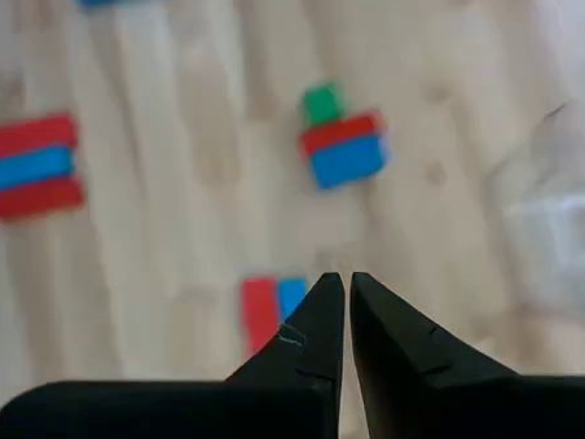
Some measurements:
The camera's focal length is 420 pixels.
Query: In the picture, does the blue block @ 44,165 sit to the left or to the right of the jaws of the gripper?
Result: left
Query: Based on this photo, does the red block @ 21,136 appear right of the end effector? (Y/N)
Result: N
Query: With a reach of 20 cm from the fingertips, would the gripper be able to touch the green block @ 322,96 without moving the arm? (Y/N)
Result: N
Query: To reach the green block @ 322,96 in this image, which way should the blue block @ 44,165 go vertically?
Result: up
